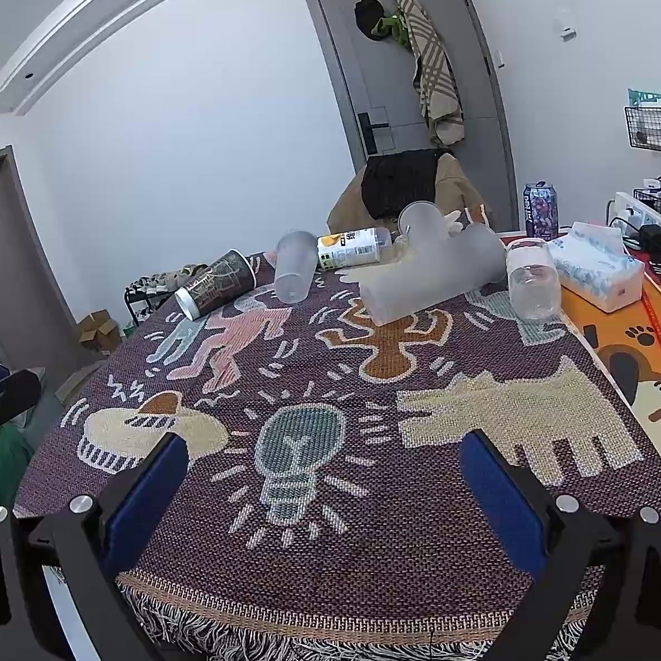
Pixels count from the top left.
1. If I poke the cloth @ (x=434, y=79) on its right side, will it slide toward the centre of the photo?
yes
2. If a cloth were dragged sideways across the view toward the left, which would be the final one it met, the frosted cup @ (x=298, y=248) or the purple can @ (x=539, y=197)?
the frosted cup
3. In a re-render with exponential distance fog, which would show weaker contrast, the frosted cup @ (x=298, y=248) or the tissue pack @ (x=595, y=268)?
the frosted cup
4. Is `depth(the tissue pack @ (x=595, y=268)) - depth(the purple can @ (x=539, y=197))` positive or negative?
negative
